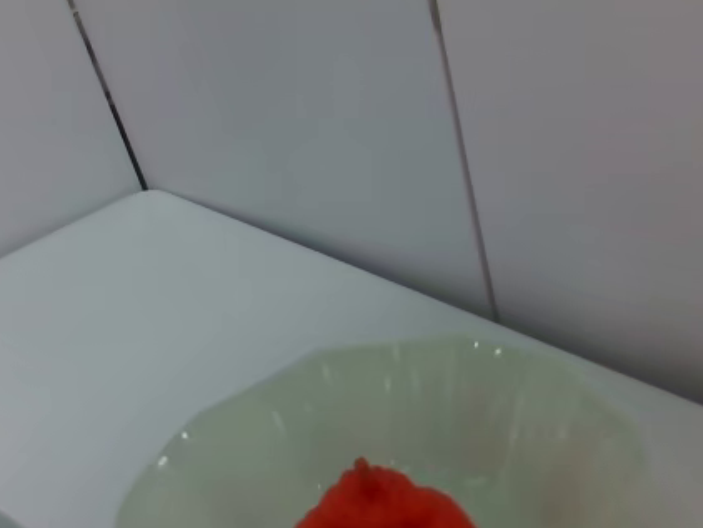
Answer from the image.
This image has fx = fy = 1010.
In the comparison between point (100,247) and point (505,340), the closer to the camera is point (505,340).
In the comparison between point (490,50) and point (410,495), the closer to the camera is point (410,495).
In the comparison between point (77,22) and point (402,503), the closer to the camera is point (402,503).
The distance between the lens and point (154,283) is 28.3 inches.
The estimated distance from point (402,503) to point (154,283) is 15.6 inches.
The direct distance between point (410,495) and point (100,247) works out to 19.3 inches.
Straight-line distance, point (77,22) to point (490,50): 17.1 inches.
